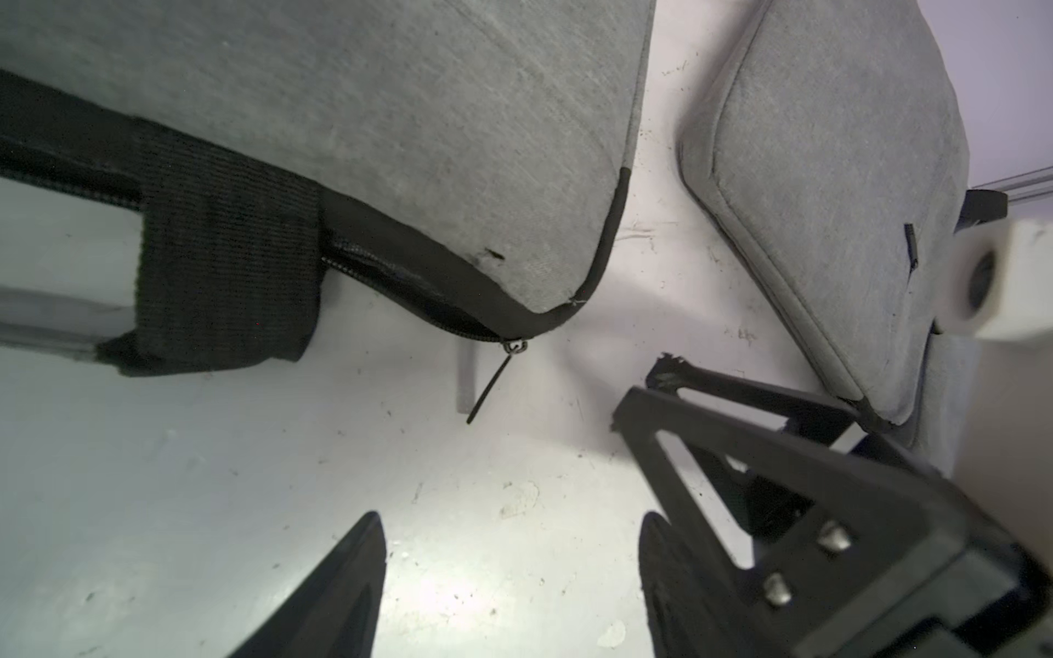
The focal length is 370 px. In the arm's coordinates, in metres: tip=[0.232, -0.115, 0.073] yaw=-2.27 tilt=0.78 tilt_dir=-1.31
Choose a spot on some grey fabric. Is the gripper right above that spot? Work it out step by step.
Grey fabric: pixel (455, 111)
Going straight down, the gripper lands at: (446, 481)
Offset right in the image: about -0.015 m (measured parallel to the ground, though from here the point appears right of the landing spot)
Offset up in the image: about 0.116 m
Image right, in the arm's axes = (cos(yaw), sin(yaw)) = (cos(-2.27), sin(-2.27)) = (-0.644, -0.765)
Image up, in the arm's axes = (-sin(yaw), cos(yaw)) = (0.765, -0.644)
Move = offset right * image right + offset up * image up = -0.015 * (-0.644, -0.765) + 0.116 * (0.765, -0.644) = (0.098, -0.063) m
Target = tip + move = (0.232, -0.115) + (0.098, -0.063) = (0.330, -0.178) m
Distance to move = sqrt(0.098^2 + (-0.063)^2) = 0.117 m
Lined up (within 0.02 m)? 0.117 >= 0.02, so no
